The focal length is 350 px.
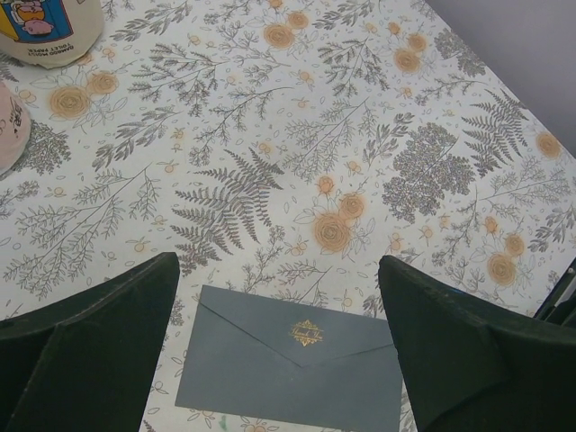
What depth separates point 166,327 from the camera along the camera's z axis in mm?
135

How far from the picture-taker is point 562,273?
1.461ft

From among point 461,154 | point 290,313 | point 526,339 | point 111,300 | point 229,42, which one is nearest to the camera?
point 526,339

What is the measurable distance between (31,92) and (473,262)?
20.85 inches

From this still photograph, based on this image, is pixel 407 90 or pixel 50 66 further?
pixel 407 90

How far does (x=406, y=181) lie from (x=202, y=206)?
9.72 inches

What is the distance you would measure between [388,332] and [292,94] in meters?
0.30

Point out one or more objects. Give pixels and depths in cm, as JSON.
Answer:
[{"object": "gold seal", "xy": [306, 332], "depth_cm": 35.4}]

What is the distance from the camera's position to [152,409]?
0.31 meters

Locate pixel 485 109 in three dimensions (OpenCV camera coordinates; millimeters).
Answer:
(290, -156, 495)

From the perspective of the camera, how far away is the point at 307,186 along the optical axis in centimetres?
40.2

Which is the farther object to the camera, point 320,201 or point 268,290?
point 320,201

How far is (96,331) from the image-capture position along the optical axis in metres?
0.08

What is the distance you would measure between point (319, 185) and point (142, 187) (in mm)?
192

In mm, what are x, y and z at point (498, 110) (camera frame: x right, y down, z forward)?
(311, -156, 500)

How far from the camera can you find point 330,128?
430mm

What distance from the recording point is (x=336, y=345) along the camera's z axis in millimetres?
358

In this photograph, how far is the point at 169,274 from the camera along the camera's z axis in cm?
13.8
